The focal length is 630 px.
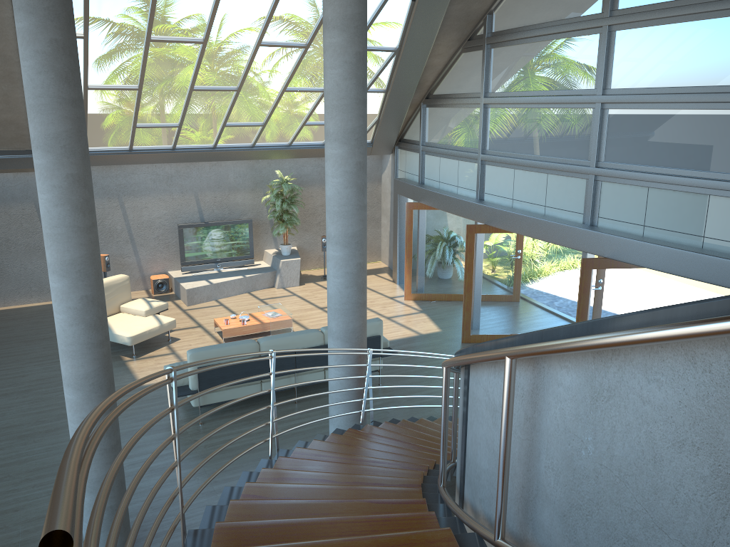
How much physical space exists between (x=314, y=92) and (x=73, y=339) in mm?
7206

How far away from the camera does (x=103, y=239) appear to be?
42.0ft

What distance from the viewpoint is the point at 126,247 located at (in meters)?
13.0

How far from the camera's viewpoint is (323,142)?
1308 cm

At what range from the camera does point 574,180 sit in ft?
27.5

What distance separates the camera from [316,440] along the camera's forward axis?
4.88 metres

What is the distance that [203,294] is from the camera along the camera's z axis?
12.5m

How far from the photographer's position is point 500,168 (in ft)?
32.4

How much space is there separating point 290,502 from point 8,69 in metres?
8.04

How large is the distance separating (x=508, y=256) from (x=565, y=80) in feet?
9.39

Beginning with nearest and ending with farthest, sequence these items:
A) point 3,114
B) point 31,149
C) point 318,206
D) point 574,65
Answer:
point 574,65, point 3,114, point 31,149, point 318,206

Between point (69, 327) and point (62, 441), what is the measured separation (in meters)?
3.19

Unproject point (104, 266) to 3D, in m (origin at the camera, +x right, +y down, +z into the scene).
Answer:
(-5.08, -0.13, 12.34)

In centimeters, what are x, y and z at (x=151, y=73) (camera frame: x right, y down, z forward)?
(-314, -294, 930)

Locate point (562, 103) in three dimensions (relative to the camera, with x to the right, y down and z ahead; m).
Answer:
(2.63, -2.26, 8.42)

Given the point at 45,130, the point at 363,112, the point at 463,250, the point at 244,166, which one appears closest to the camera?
the point at 45,130

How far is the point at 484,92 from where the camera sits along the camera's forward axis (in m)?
10.00

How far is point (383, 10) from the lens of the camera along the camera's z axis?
9.00 metres

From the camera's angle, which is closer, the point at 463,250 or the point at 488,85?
the point at 488,85

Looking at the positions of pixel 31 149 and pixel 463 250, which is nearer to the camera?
pixel 31 149

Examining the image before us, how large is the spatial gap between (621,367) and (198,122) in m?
10.4

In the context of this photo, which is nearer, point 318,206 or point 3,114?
point 3,114

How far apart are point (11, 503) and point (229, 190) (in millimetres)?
8572
